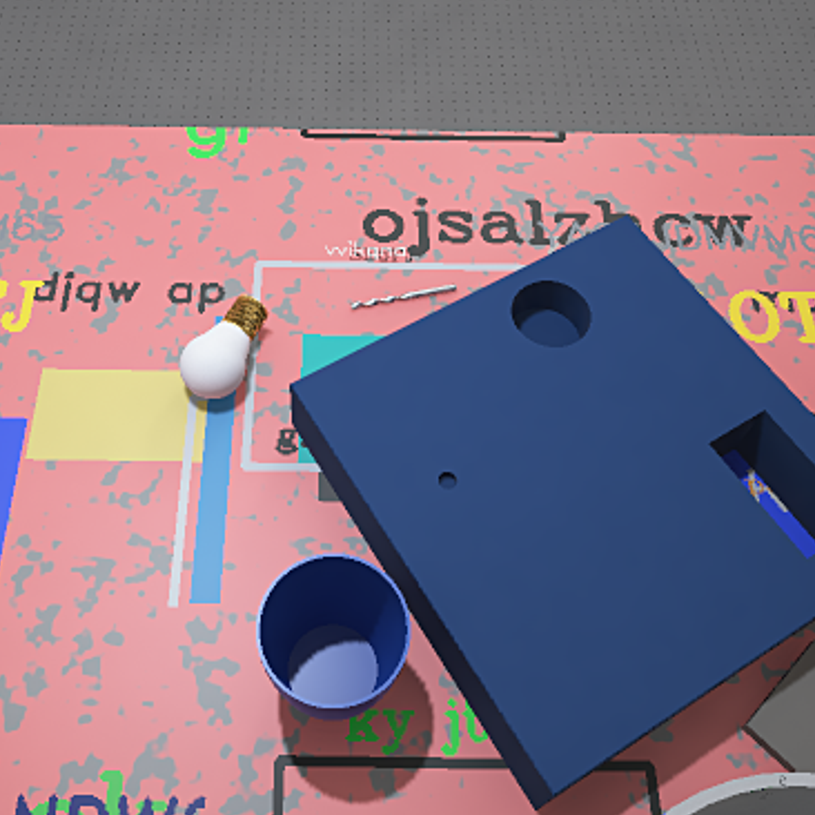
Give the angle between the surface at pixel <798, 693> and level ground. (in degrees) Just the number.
0

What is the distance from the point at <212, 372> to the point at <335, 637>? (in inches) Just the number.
5

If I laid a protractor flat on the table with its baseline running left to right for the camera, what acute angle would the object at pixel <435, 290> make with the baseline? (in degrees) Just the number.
15

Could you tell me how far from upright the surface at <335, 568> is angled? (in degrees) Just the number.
4

